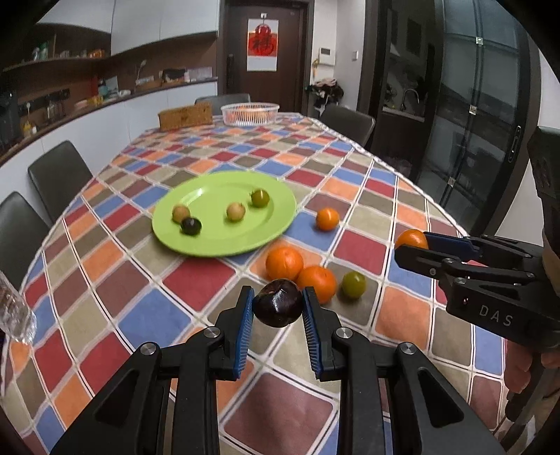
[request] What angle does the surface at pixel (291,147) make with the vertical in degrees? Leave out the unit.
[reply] 90
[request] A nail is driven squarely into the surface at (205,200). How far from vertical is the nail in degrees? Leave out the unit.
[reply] 2
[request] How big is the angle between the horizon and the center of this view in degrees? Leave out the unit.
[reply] 39
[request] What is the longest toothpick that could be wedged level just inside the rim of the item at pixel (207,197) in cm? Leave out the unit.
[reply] 20
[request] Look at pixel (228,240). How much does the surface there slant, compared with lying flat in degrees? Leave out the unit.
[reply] 19
